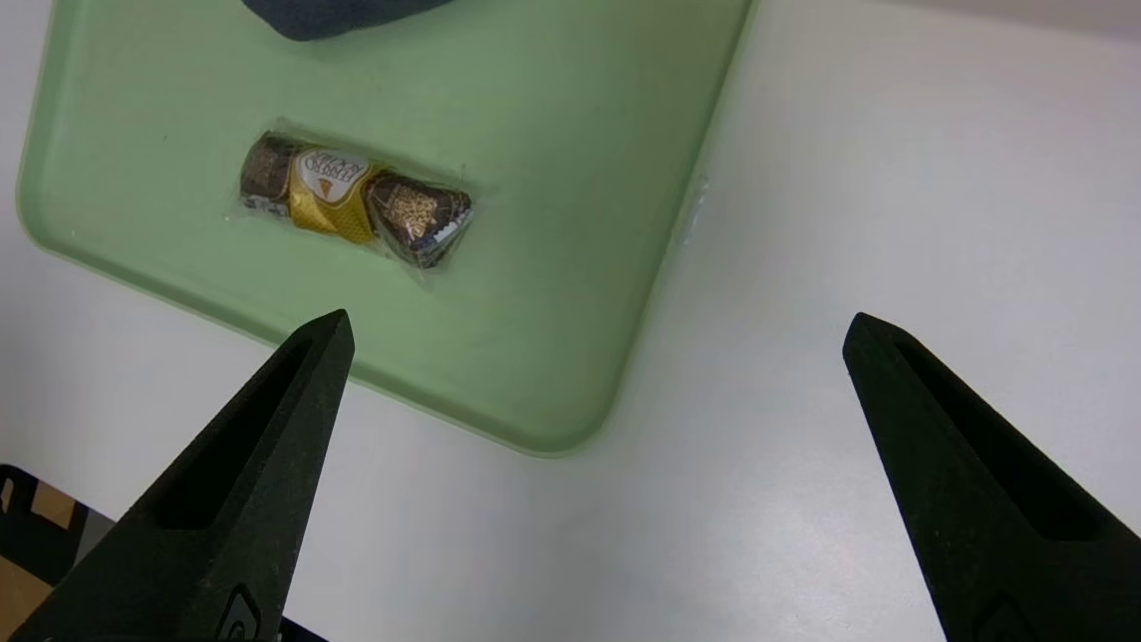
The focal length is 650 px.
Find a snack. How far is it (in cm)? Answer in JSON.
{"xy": [311, 182], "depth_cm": 29.6}
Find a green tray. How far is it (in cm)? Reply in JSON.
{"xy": [537, 96], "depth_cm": 30.1}
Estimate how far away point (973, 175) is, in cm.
25.3
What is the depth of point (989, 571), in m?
0.07
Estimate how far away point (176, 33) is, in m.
0.36
